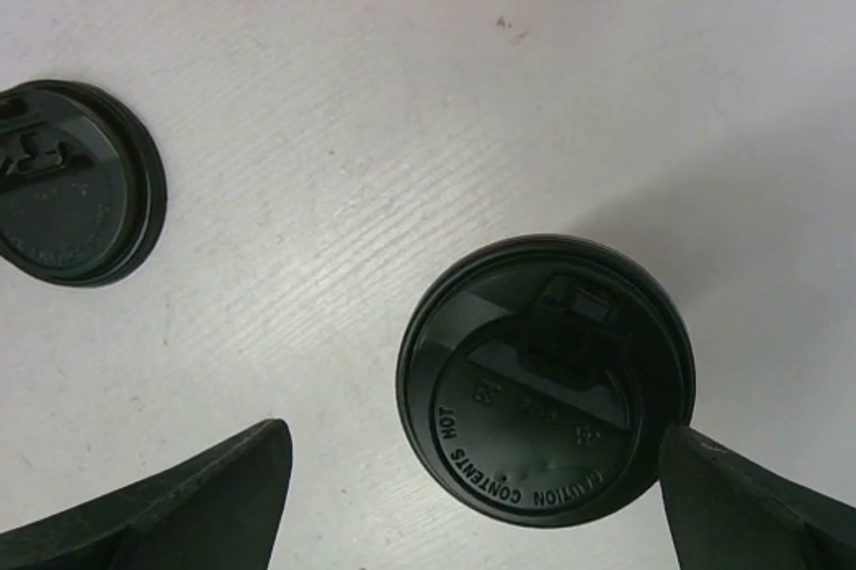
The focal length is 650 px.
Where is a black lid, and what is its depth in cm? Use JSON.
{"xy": [66, 177], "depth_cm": 27.3}
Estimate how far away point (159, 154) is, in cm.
28.1
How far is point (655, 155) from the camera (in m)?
0.26
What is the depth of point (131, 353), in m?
0.30
